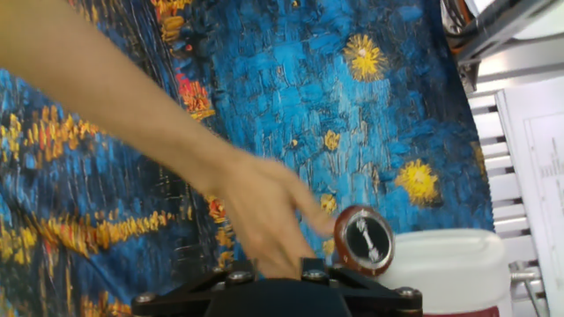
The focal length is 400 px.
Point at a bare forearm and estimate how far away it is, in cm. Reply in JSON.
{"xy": [57, 53], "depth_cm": 28.9}
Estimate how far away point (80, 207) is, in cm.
52.3
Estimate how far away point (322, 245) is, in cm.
51.1
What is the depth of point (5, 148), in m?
0.530
